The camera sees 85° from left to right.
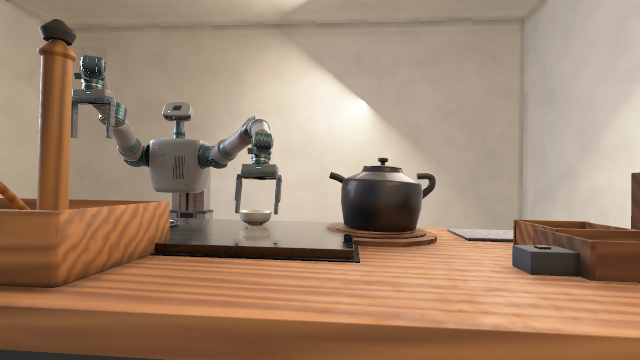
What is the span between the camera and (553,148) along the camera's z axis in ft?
9.37

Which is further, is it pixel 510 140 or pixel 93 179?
pixel 93 179

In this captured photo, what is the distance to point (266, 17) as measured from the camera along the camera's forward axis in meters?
3.43

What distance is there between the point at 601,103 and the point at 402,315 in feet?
8.59

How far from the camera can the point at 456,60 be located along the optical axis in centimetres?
342.1

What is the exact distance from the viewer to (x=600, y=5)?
234.4cm

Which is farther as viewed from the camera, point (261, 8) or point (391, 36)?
point (391, 36)

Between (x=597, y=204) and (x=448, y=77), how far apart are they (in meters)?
1.70

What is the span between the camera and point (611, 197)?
2216 millimetres

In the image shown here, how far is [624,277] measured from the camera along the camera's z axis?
0.70m

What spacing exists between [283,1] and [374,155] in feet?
5.37

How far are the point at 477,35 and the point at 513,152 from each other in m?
1.19

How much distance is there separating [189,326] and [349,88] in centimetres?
325.3

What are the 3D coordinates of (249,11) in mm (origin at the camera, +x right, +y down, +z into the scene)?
(-667, -1593, 3318)

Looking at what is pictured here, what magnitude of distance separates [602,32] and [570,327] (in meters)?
2.68

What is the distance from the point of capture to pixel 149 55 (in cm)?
367.8

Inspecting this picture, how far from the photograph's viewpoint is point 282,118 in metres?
3.55

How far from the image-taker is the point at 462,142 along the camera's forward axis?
134.03 inches

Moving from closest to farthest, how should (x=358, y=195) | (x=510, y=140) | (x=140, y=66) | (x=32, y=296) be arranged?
(x=32, y=296)
(x=358, y=195)
(x=510, y=140)
(x=140, y=66)

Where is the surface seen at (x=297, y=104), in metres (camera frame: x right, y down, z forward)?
(-0.227, -0.762, 3.542)

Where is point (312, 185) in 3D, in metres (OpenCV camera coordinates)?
(-0.075, 0.055, 3.517)

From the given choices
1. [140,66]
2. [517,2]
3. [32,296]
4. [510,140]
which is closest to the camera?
[32,296]

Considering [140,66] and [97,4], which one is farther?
[140,66]
